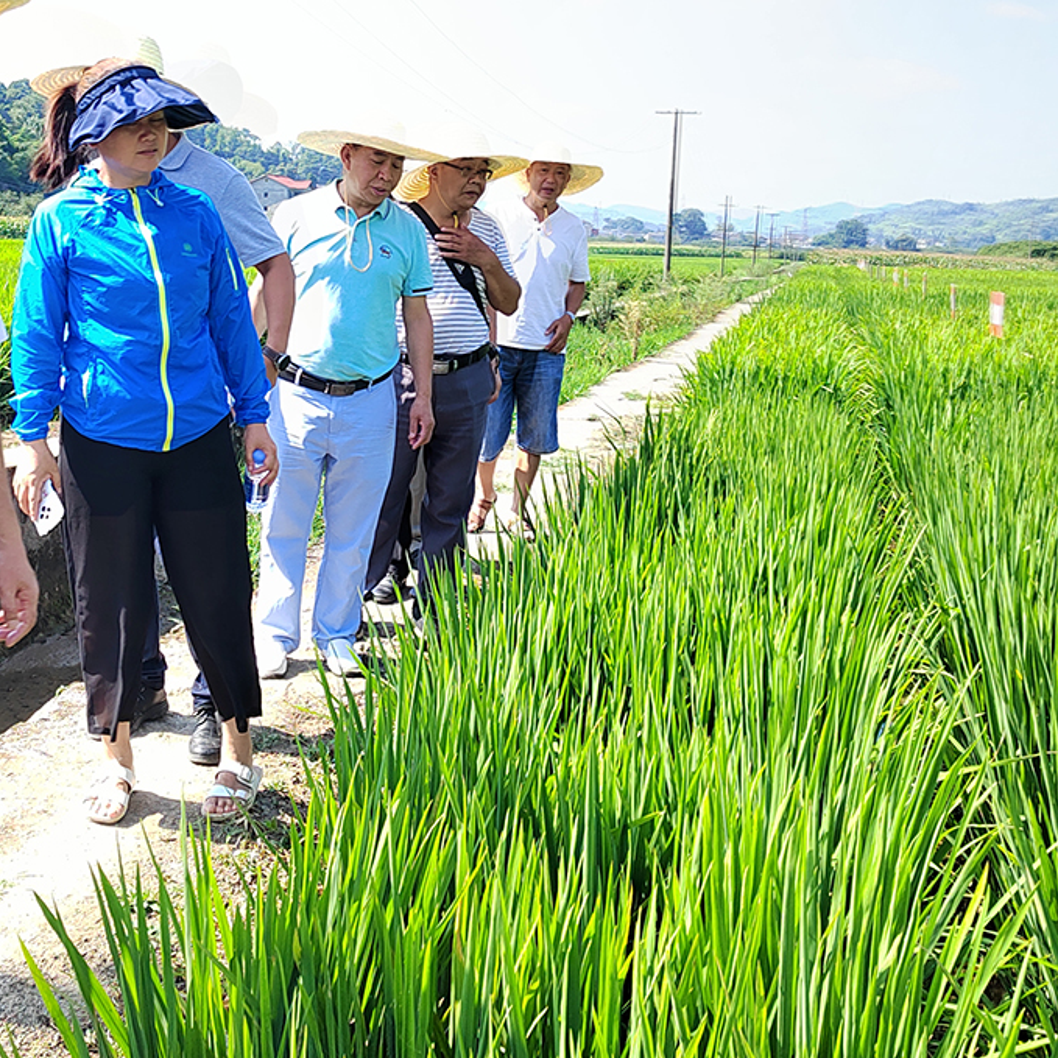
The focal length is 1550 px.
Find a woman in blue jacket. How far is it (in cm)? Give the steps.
Position in the image: (142, 410)
Edges: (105, 59), (217, 820)
Size in the image = √((217 − 105)² + (820 − 59)²) = 769 px
Physical size ≈ 166.1 cm
Depth = focal length × physical size ÷ size in the image = 1550 × 166.1 ÷ 769 = 334.8 cm
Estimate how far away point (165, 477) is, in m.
3.39
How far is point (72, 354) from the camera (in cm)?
335.4
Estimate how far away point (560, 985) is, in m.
1.77
